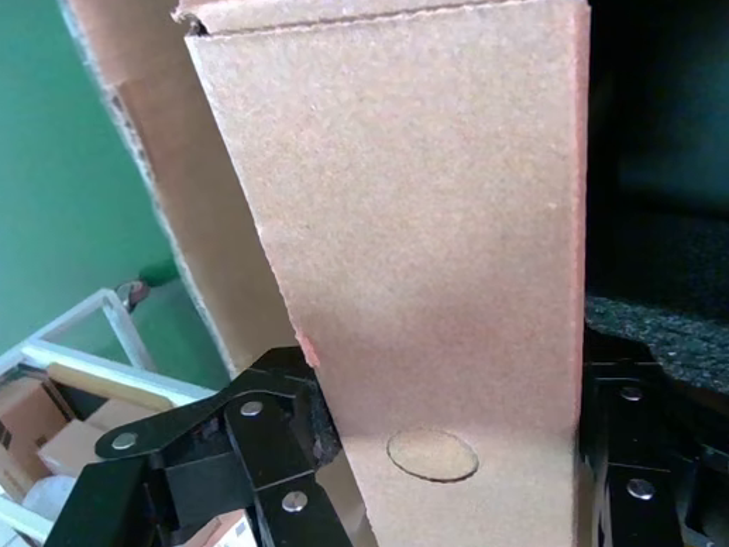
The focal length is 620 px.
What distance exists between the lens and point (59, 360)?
4.582 feet

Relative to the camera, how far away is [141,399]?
4.094ft

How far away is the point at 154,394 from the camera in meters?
1.227

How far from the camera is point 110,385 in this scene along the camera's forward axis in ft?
4.241

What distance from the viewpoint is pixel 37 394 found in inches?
54.62

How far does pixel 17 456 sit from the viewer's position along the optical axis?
4.400ft
